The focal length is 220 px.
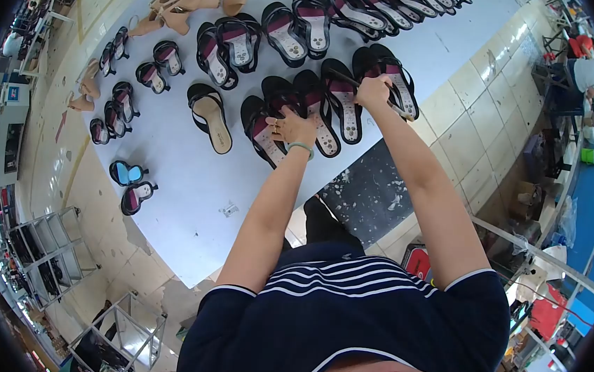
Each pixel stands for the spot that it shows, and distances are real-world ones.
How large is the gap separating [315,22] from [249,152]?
41.6 cm

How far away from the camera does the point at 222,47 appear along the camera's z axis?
45.5 cm

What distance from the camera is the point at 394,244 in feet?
4.554

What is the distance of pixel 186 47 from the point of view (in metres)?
0.543

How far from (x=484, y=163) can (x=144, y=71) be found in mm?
2165

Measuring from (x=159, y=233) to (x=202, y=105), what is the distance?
0.485 metres

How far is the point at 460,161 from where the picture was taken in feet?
4.038

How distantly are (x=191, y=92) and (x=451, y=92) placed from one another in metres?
1.608

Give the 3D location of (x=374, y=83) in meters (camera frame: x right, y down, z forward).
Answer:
(0.183, -0.241, 0.445)

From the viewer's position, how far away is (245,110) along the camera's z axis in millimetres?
566

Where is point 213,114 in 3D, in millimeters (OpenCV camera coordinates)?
(-238, -198, 551)

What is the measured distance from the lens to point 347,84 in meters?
0.553

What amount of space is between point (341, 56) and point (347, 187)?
40.6cm

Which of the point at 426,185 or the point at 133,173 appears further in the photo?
the point at 133,173

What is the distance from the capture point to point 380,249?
1.404m

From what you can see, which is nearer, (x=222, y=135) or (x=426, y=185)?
(x=426, y=185)

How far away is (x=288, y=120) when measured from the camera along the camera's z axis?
1.616 feet

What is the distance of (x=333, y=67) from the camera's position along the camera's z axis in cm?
54.6

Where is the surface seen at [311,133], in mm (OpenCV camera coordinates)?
(32, -117, 474)

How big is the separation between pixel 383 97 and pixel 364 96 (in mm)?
45
